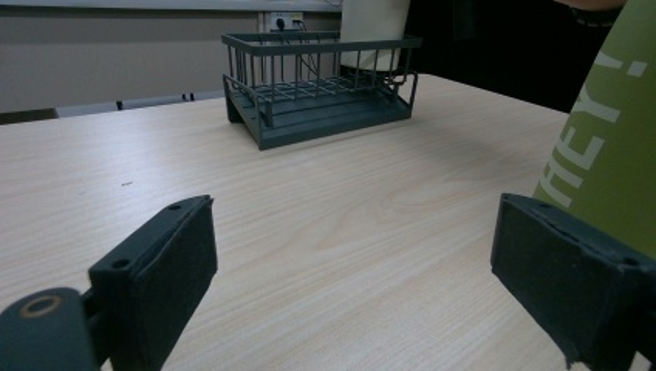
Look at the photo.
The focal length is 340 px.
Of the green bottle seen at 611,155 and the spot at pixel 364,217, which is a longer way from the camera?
The spot at pixel 364,217
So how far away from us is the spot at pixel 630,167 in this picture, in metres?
Approx. 0.16 m
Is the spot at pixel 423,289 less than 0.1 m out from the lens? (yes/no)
No
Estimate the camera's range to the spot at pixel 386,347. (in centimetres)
Approx. 17 cm
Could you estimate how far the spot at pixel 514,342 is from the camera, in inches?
Approx. 7 in
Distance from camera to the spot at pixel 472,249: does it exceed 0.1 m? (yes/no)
Yes
